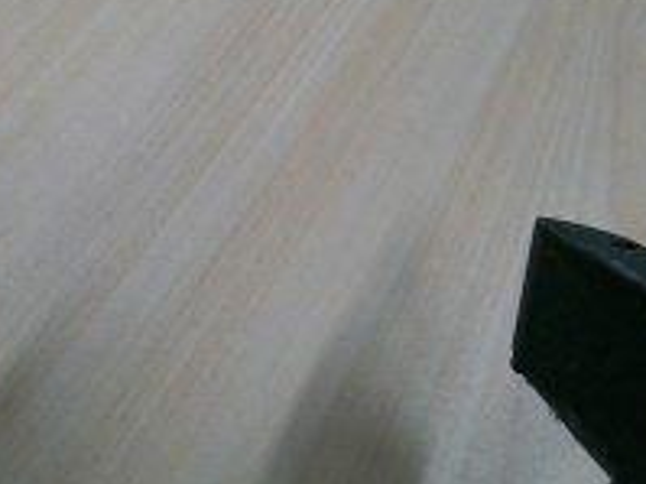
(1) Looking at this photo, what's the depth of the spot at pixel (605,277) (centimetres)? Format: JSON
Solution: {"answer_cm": 8.8}
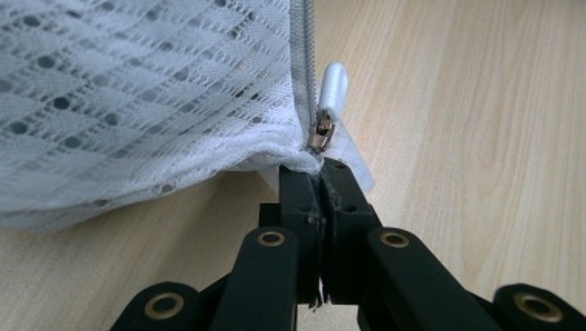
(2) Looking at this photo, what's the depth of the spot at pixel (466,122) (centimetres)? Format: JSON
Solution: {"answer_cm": 16.3}
